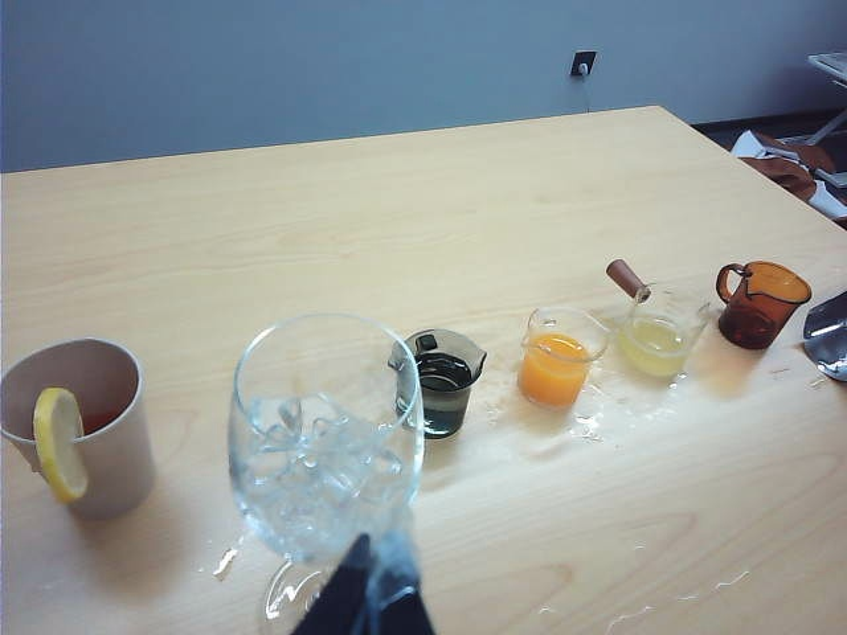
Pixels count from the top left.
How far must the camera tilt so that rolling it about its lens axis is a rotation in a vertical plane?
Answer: approximately 42 deg
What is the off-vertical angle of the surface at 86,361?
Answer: approximately 15 deg
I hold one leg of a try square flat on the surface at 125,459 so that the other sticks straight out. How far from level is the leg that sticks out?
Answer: approximately 7 deg
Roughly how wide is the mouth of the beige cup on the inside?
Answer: approximately 7.0 cm
